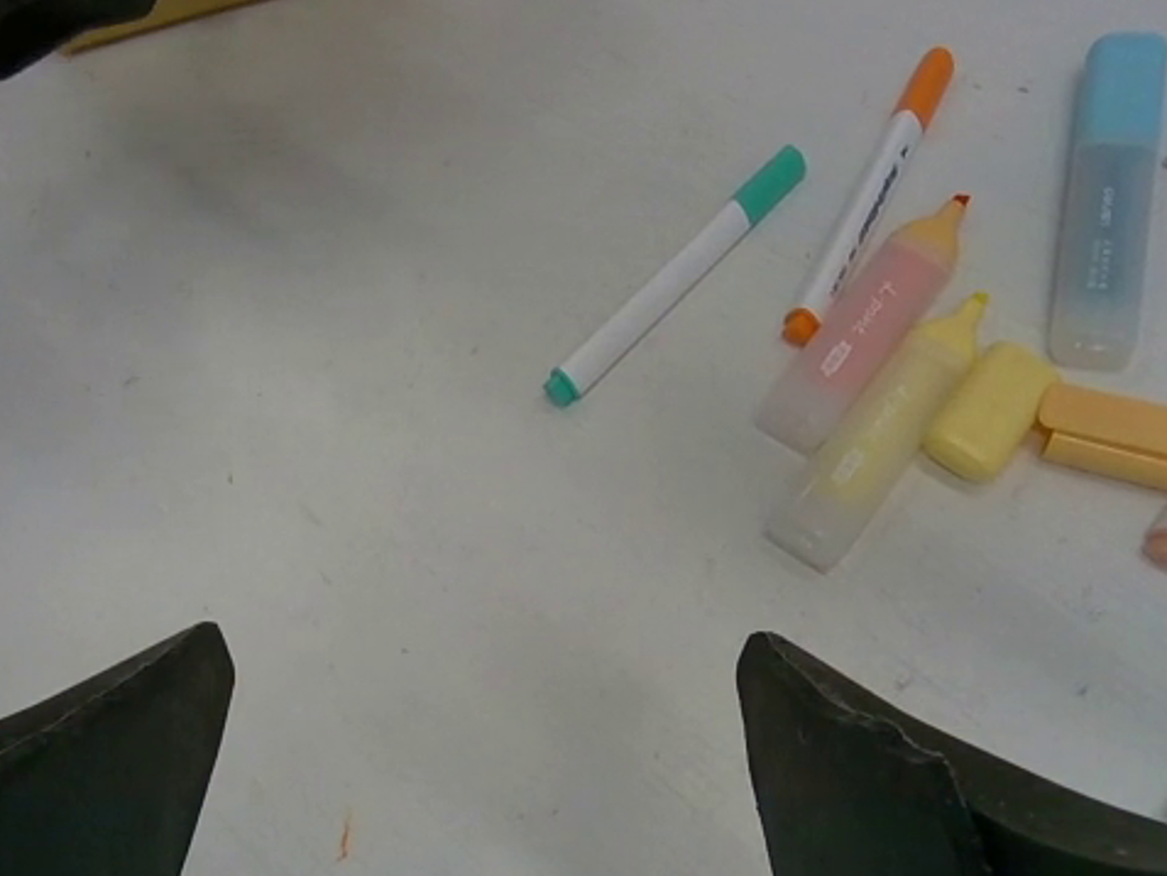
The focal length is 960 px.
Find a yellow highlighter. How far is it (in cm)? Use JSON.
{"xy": [855, 471], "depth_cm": 28.5}
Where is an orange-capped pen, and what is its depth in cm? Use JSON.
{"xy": [930, 79], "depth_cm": 33.1}
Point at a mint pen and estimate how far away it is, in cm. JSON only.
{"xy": [1099, 270], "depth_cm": 28.9}
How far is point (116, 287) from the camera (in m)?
0.391
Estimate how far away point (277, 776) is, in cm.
30.5
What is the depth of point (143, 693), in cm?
11.8
